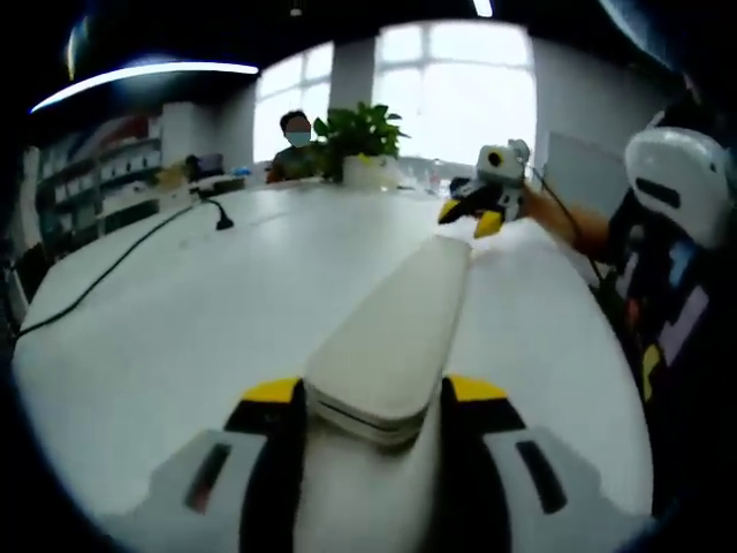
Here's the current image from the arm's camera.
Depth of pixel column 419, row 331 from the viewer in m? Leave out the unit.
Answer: 0.128
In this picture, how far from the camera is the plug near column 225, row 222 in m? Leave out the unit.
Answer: 0.375
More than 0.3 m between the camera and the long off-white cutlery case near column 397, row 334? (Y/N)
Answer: N
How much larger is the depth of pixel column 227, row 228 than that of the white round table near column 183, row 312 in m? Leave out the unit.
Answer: 0.218
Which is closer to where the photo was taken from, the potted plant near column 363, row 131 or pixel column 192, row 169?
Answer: potted plant near column 363, row 131
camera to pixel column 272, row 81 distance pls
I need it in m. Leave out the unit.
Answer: 2.885
